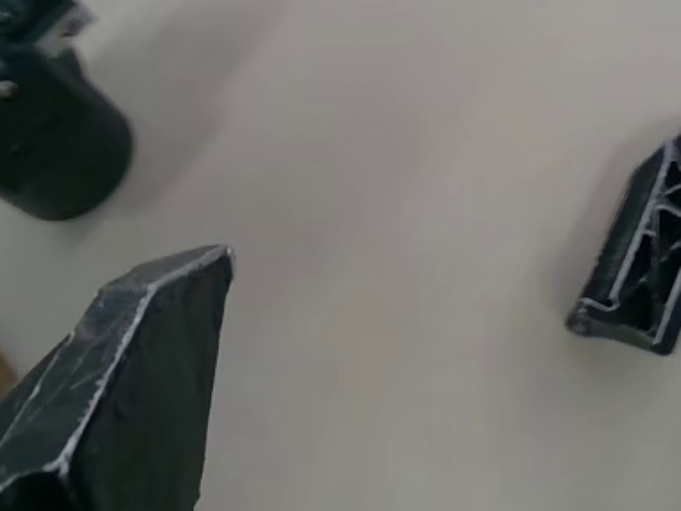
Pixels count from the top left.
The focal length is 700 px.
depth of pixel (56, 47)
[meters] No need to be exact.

0.20 m.

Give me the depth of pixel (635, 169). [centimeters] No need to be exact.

19 cm.

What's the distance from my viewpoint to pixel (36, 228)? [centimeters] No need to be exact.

25 cm.

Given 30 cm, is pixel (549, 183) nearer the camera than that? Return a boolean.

True

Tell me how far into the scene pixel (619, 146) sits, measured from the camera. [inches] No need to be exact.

8 in.

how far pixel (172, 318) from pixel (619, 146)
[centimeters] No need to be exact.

16 cm.

